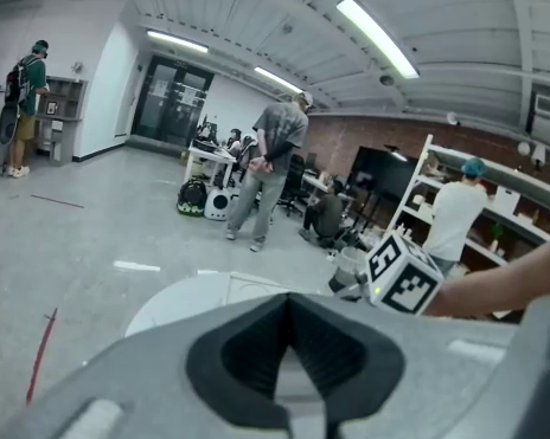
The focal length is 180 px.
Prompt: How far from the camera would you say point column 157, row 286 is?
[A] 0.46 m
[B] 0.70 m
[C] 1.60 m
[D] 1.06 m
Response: D

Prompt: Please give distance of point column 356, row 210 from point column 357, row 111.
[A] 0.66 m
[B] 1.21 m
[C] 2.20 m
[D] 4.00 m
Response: C

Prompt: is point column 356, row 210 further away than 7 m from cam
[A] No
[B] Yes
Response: A

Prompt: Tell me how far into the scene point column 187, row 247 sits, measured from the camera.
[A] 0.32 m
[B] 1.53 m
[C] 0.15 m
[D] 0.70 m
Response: B

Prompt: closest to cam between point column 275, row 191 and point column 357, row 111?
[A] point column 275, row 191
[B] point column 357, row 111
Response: A

